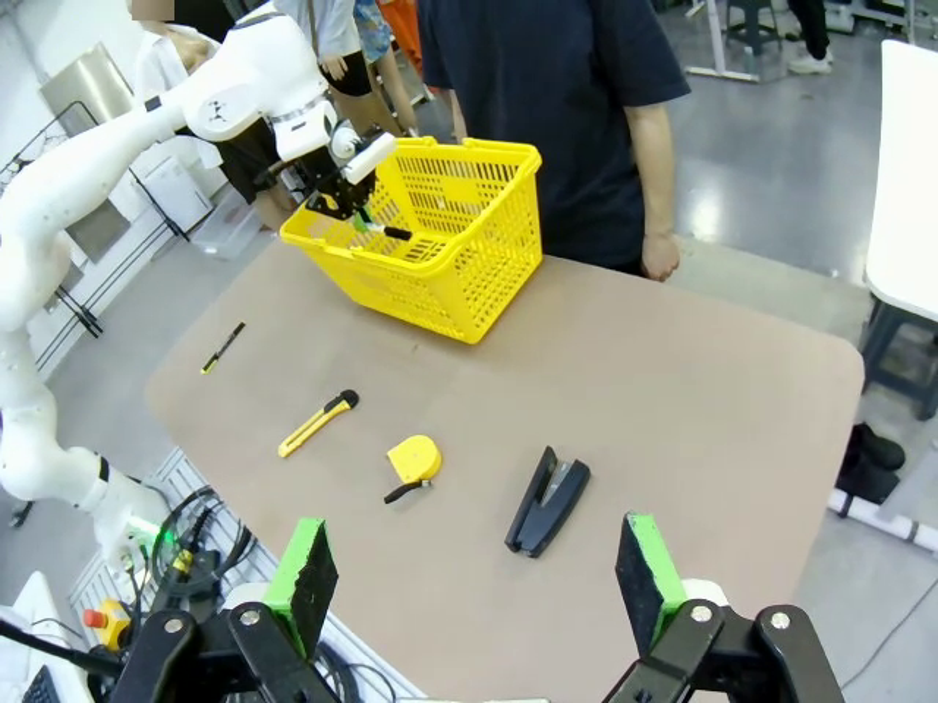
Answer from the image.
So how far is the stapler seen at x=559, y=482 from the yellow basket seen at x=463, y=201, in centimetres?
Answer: Around 48.2 centimetres
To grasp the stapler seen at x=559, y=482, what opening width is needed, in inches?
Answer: Around 2.0 inches
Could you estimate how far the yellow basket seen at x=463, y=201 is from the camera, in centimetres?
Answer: Around 82.7 centimetres
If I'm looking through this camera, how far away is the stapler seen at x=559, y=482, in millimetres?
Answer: Around 570 millimetres
